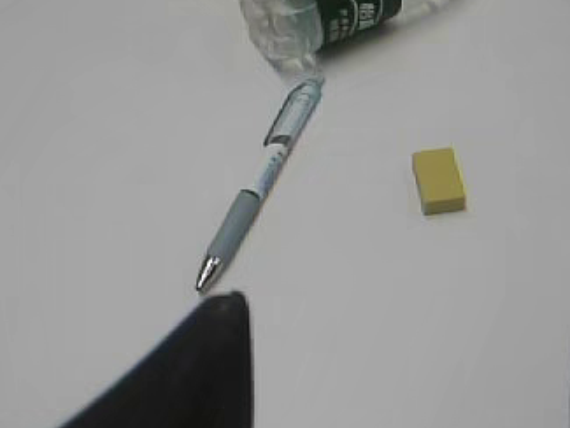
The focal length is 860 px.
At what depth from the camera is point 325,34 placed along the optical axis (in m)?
0.471

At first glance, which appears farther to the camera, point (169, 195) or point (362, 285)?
point (169, 195)

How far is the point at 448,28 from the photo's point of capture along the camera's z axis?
1.649 feet

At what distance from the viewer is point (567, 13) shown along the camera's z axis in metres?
0.502

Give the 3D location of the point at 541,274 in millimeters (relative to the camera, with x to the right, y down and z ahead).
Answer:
(120, 29, 398)

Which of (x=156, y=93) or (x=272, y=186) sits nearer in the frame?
(x=272, y=186)

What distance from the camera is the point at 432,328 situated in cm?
38.7

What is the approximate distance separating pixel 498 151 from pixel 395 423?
6.16 inches

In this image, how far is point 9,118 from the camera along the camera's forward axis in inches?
19.15

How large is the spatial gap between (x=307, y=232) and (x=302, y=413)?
9.1cm

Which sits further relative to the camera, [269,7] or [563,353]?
[269,7]

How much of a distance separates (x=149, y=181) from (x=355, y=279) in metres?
0.120

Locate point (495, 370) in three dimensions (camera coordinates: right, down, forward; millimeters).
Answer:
(91, 68, 373)

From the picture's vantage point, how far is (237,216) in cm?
42.3

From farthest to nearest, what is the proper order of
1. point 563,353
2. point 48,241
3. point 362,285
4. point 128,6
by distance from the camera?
point 128,6 → point 48,241 → point 362,285 → point 563,353

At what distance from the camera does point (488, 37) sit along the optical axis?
495mm

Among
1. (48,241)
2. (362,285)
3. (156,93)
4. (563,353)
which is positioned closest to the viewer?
(563,353)

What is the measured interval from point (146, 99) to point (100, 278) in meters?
0.115

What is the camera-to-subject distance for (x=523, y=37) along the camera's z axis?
492mm

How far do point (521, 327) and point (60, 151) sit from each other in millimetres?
252

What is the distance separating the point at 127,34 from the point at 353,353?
0.817ft

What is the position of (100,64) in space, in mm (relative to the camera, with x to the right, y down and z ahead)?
(-105, -87, 507)

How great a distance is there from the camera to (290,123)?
462 millimetres
